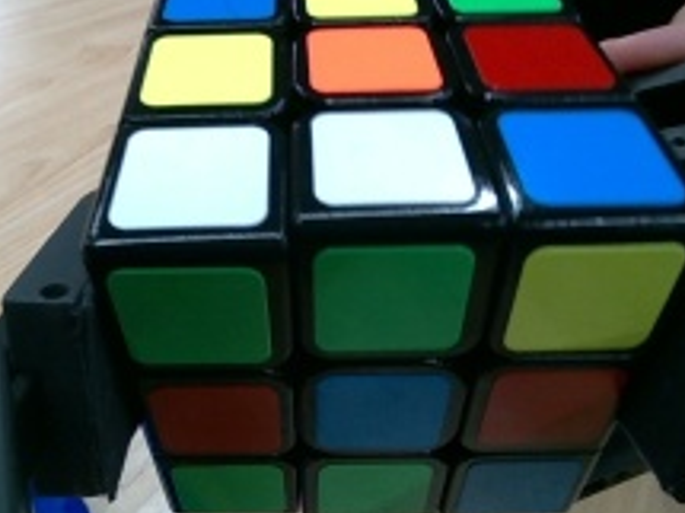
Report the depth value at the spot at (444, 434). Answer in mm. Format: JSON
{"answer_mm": 90}
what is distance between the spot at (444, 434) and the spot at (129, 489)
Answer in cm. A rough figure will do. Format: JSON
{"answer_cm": 13}
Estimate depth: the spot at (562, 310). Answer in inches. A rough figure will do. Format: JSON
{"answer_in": 3}
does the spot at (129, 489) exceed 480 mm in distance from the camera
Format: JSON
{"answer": false}
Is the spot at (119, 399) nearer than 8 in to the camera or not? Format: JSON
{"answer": true}
